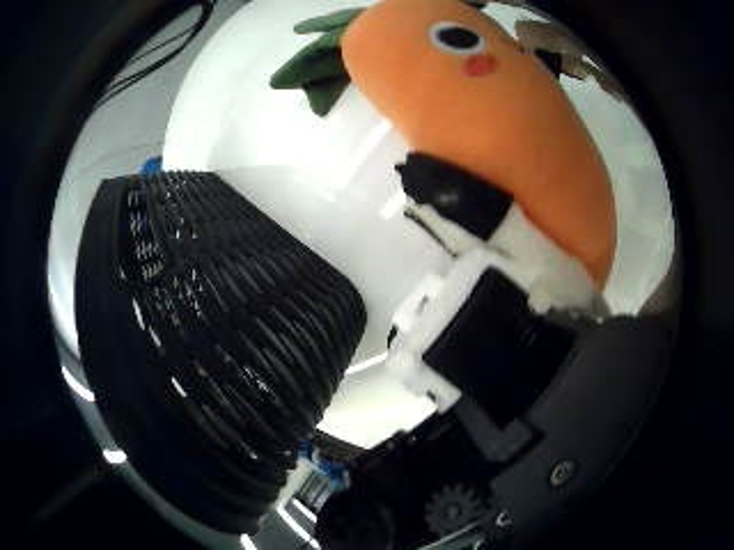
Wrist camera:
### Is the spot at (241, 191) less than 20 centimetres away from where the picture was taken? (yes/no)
yes

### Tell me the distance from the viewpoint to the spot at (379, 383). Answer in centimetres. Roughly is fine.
Its depth is about 15 centimetres.

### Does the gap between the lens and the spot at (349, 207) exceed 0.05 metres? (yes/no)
yes

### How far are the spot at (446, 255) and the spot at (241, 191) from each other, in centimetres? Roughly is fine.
Close to 17 centimetres.

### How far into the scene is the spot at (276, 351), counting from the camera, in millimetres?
I'd say 52 millimetres.

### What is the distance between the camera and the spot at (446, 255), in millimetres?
About 85 millimetres.

